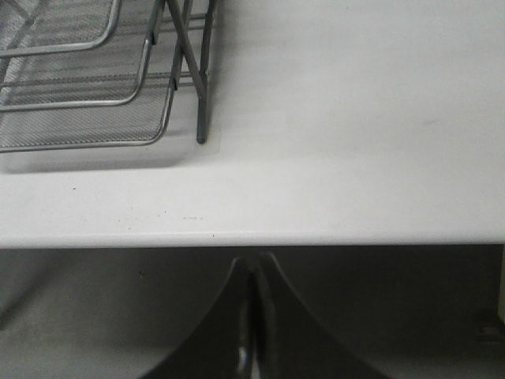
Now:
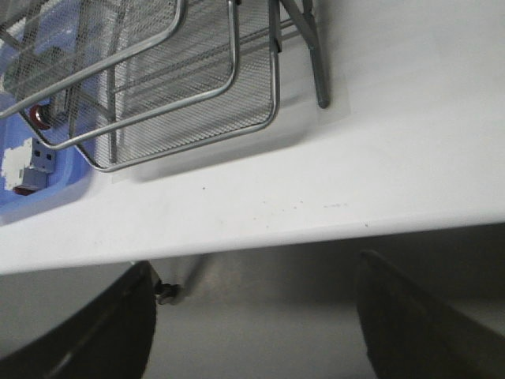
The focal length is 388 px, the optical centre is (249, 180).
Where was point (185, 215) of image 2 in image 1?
[49, 209]
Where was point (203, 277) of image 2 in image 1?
[27, 311]
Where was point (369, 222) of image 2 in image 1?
[216, 236]
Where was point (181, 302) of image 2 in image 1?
out of view
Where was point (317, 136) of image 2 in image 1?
[190, 164]
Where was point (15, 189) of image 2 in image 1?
out of view
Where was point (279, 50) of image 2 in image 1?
[176, 89]
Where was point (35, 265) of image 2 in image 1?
out of view
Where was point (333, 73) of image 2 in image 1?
[212, 120]
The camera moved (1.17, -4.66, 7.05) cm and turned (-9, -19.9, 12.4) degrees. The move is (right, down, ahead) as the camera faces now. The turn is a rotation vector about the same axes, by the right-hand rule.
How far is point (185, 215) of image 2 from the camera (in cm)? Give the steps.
In image 1: (49, 209)
Lens distortion: small
Corrected for the turn = (49, 209) rotated by (9, 19.9, -12.4) degrees = (202, 172)
Shift in y = 172 - 215 = -43 px
Pixels from centre = 172 - 180 = -8 px
Depth = (focal length · move down - pixels from centre · move ahead) / shift = (388 · (-4.66) - (-8) · 7.05) / (-43) = (-1808.08 - (-56.4)) / (-43) = -1751.68 / (-43) = 40.7 cm
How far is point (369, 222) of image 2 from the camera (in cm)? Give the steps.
In image 1: (216, 236)
Lens distortion: small
Corrected for the turn = (216, 236) rotated by (9, 19.9, -12.4) degrees = (359, 166)
Shift in y = 166 - 222 = -56 px
Pixels from centre = 166 - 180 = -14 px
Depth = (focal length · move down - pixels from centre · move ahead) / shift = (388 · (-4.66) - (-14) · 7.05) / (-56) = (-1808.08 - (-98.7)) / (-56) = -1709.38 / (-56) = 30.5 cm
